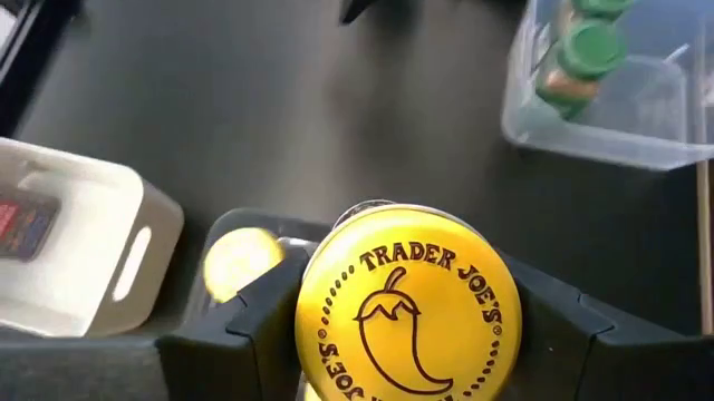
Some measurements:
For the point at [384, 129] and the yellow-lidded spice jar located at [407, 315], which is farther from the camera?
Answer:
The point at [384, 129] is further away.
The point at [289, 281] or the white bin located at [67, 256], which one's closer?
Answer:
Pretty sure it's the point at [289, 281].
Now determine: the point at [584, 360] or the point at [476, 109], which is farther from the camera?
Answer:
Farther: the point at [476, 109]
